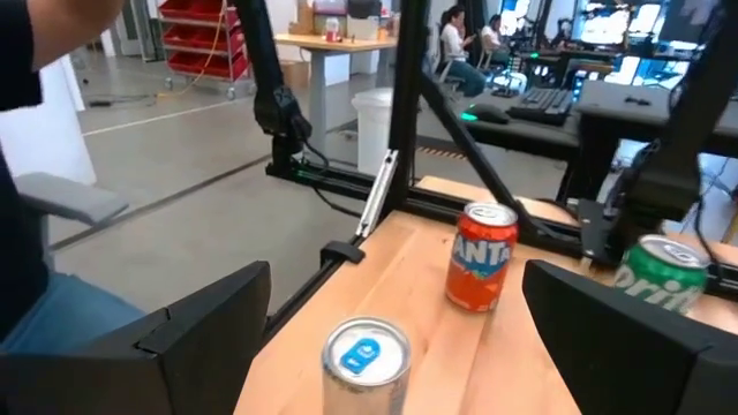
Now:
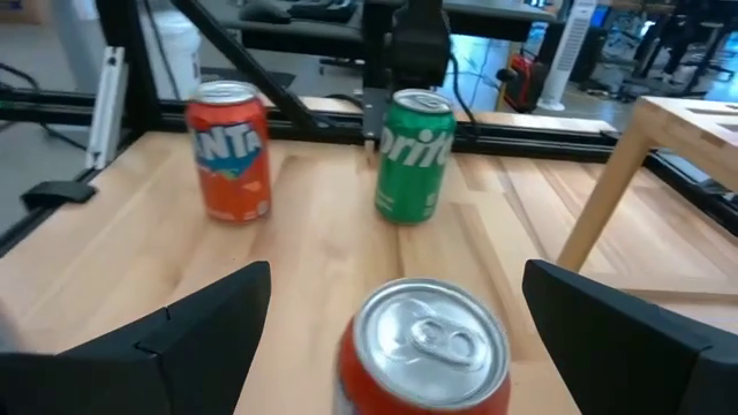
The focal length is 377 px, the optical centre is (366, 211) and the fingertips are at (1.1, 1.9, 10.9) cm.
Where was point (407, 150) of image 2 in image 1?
[649, 292]
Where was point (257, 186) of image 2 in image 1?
[495, 287]
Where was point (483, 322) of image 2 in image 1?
out of view
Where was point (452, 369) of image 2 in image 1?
out of view
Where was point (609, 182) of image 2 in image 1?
out of view
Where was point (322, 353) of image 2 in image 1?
out of view
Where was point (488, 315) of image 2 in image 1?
out of view
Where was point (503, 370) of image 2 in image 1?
out of view
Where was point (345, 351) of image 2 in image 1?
out of view
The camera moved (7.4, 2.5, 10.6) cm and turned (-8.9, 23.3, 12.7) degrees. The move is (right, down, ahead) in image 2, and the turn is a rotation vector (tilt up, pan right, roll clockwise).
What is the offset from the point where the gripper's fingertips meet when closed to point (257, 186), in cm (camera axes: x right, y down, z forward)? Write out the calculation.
Same point in image 1: (495, 287)
Lens distortion: small
Corrected for the turn = (495, 287) rotated by (8.9, -23.3, -12.7) degrees = (343, 213)
Parallax in x = 343 − 257 = 86 px
Pixels from centre = 343 − 366 = -23 px
Depth = (focal length × move right − pixels from centre × move ahead) ÷ parallax = (377 × 7.4 − (-23) × 10.6) ÷ 86 = (2789.8 − (-243.8)) ÷ 86 = 3033.6 ÷ 86 = 35.3 cm
Right of the camera = (x − centre x) × depth ÷ focal length = (257 − 366) × 35.3 ÷ 377 = -10.2 cm
Down from the camera = (y − centre y) × depth ÷ focal length = (186 − 211) × 35.3 ÷ 377 = -2.3 cm
Offset = (right, down, depth) − fingertips = (-10.2, -2.3, 35.3) − (1.1, 1.9, 10.9) = (-11.3, -4.2, 24.4) cm
If I closed now, would that point be between the fingertips? no
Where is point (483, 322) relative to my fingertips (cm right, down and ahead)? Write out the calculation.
Same point in image 1: out of view, so can't triangulate
Depth by eye ≈ 13.9 cm
Right of the camera = (x − centre x) × depth ÷ focal length = (483 − 366) × 13.9 ÷ 377 = 4.3 cm
Down from the camera = (y − centre y) × depth ÷ focal length = (322 − 211) × 13.9 ÷ 377 = 4.1 cm
Offset = (right, down, depth) − fingertips = (4.3, 4.1, 13.9) − (1.1, 1.9, 10.9) = (3.2, 2.2, 3.0) cm
If I closed now, would that point be between the fingertips? no
